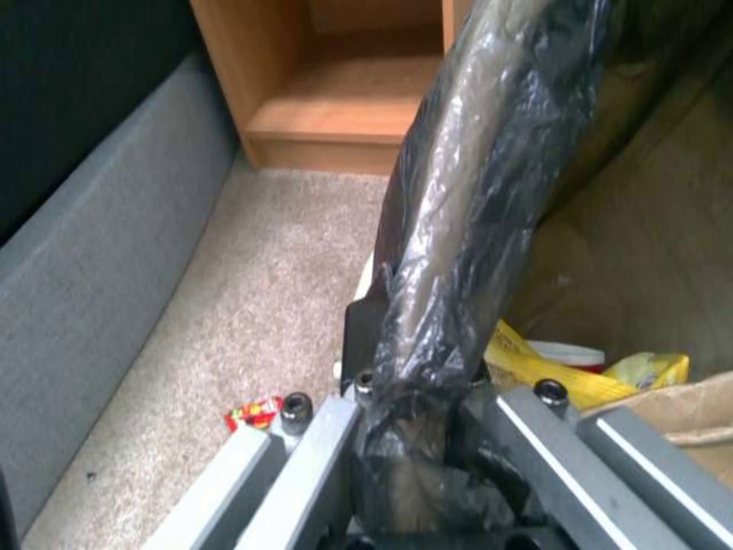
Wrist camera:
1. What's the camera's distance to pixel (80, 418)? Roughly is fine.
roughly 0.50 m
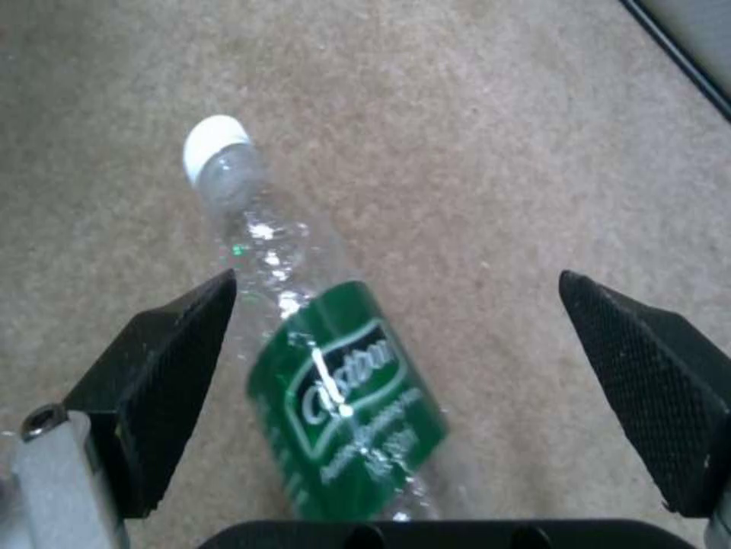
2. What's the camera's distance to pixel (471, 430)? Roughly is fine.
roughly 0.21 m
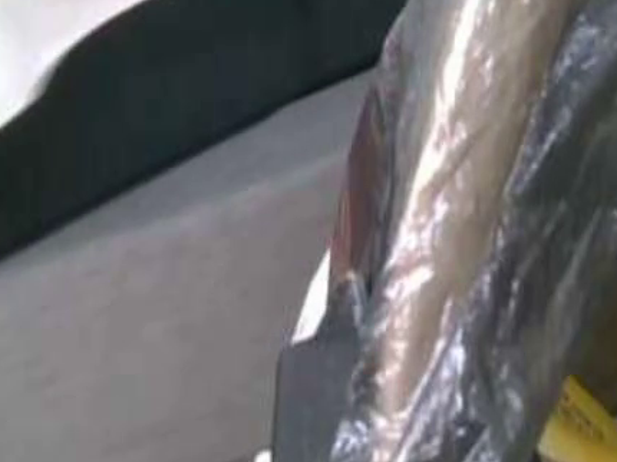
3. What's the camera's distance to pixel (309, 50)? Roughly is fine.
roughly 0.39 m
